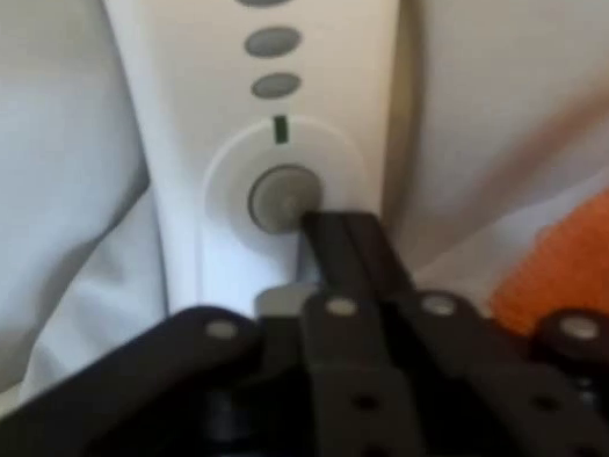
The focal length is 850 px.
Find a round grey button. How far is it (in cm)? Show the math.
Position in the image: (285, 194)
Edges: (256, 223), (312, 171)
Apparent span = √((312 − 256)² + (223 − 171)²) = 76 px
Physical span ≈ 1.5 cm
Distance from the camera = focal length × physical span ÷ apparent span = 850 × 1.5 ÷ 76 = 16.8 cm
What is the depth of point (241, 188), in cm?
16.4
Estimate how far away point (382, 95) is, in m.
0.158
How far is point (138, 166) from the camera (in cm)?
17.4
